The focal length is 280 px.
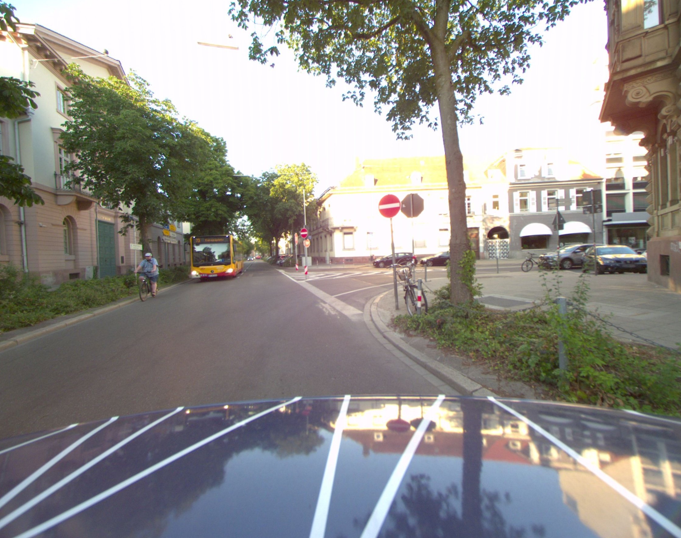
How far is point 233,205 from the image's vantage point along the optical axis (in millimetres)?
31783

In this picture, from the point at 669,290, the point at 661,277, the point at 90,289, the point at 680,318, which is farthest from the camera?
the point at 90,289

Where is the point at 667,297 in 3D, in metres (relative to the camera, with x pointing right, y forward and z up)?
(7.72, 6.38, -0.66)

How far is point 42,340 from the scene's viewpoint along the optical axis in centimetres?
653

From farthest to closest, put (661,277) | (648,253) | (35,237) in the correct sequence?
(35,237)
(648,253)
(661,277)

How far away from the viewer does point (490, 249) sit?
3459 cm

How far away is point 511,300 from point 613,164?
114 feet

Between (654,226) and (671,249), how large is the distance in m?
2.02

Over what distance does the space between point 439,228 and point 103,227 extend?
102 feet

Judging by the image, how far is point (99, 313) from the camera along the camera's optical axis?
9.07 metres

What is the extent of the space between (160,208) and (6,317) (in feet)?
28.7

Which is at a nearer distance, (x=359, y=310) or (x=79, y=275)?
(x=359, y=310)

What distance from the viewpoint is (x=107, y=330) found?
711 centimetres

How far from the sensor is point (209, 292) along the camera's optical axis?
13.0 metres

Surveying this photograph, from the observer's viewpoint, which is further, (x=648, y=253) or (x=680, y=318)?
(x=648, y=253)

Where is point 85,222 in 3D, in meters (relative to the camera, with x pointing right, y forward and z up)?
(-17.13, 19.10, 3.21)

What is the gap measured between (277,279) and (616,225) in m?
35.9

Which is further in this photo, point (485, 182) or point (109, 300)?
point (485, 182)

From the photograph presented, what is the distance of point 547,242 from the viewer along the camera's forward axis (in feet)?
101

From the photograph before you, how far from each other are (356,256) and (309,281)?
16.7 m

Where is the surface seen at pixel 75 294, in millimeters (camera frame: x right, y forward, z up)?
(-9423, 10239, -874)

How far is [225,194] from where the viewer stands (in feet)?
102

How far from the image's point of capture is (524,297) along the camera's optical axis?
7557mm
